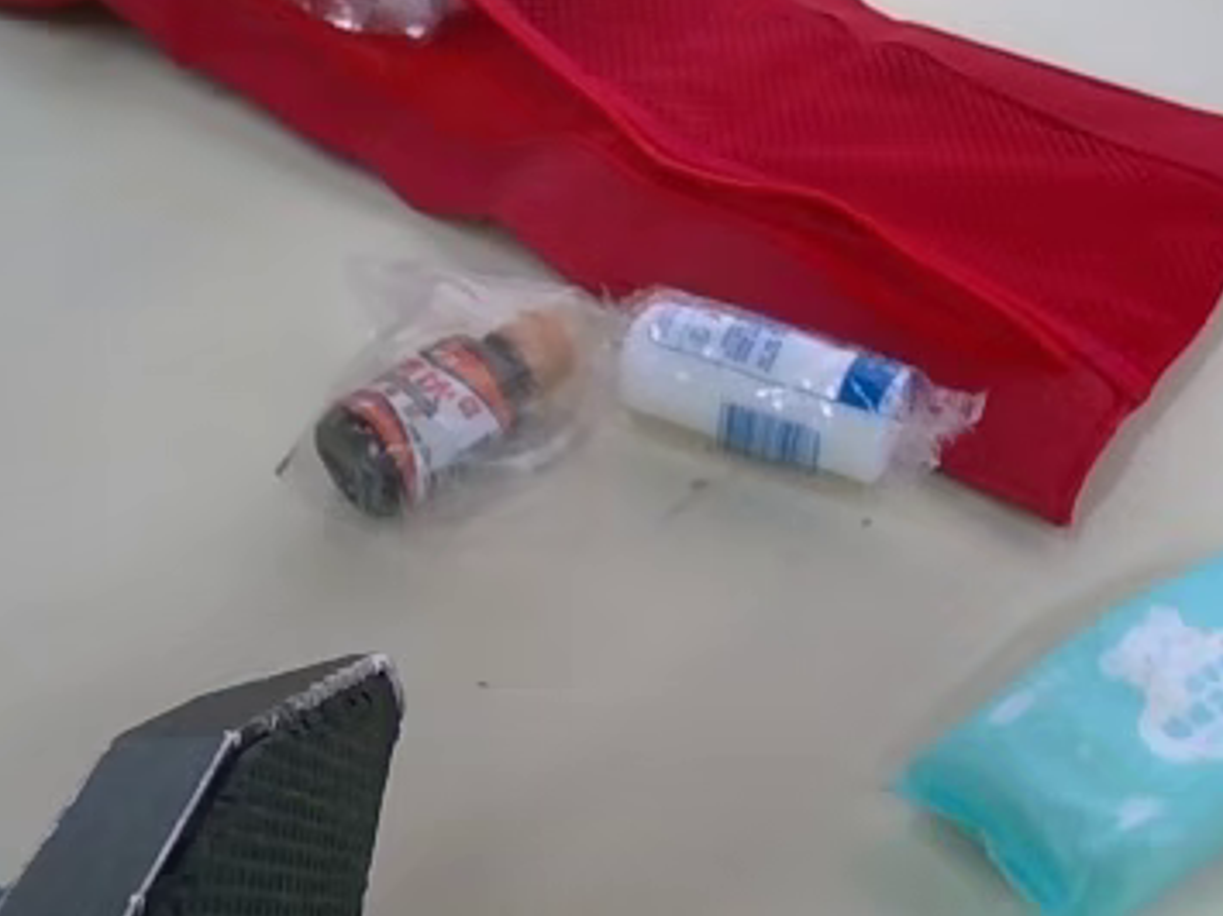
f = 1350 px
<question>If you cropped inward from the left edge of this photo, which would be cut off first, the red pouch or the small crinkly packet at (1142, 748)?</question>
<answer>the red pouch</answer>
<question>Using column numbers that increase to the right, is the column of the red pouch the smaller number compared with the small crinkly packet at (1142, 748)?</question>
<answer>yes</answer>
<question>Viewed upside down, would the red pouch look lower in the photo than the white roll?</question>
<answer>yes</answer>
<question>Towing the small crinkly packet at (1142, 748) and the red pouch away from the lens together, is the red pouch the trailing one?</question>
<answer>no</answer>
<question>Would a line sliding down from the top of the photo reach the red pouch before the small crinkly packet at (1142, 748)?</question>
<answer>yes</answer>
